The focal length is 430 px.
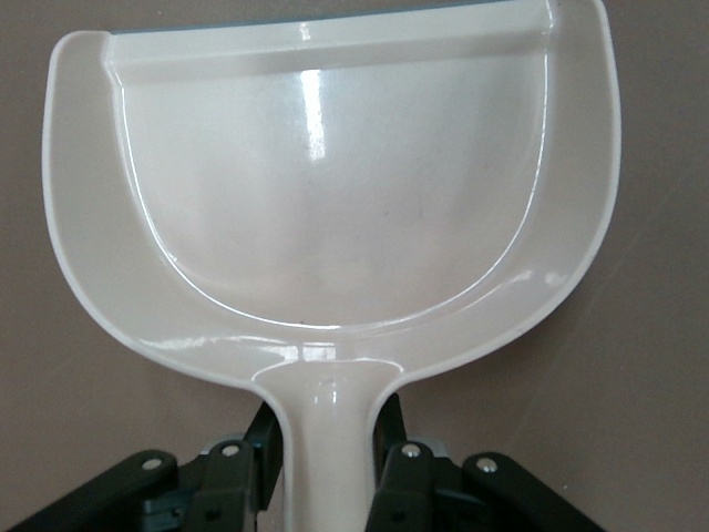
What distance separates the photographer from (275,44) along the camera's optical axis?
7.88 inches

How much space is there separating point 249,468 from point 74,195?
134mm

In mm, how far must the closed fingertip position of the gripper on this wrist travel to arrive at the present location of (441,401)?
61

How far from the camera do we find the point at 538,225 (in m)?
0.185

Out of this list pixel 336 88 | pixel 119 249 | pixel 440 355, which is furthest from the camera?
pixel 336 88

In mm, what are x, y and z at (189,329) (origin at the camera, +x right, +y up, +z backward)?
(-66, -23, -169)

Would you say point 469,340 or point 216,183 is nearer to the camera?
point 469,340

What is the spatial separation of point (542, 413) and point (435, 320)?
69 millimetres

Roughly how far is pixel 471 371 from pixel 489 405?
0.057ft

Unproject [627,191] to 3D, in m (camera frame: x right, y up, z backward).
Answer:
(0.126, 0.037, -0.199)

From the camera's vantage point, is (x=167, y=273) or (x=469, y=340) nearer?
(x=469, y=340)

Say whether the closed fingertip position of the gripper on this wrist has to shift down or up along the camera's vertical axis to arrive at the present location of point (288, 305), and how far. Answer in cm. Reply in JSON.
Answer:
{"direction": "up", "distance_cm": 4.6}

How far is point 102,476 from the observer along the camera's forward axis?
105 mm

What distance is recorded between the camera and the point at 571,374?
0.646ft

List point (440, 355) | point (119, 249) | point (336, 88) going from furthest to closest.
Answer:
point (336, 88) → point (119, 249) → point (440, 355)

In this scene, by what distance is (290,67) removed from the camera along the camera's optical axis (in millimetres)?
200

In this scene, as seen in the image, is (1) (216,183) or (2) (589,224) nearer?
(2) (589,224)

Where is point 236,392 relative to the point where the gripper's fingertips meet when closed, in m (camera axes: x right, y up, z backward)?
(-0.048, 0.004, -0.041)

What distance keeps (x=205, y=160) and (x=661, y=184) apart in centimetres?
21.4

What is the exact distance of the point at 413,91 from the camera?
198 millimetres

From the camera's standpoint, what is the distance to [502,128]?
19.5cm

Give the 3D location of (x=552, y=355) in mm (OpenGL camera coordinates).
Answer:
(90, -39, -198)

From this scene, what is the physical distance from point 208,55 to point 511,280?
17.3 centimetres

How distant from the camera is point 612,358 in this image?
196mm

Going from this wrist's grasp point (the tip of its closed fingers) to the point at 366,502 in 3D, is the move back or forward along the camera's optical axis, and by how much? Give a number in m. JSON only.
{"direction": "back", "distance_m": 0.031}

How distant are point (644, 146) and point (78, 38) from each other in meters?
0.263

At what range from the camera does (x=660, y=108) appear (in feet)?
0.653
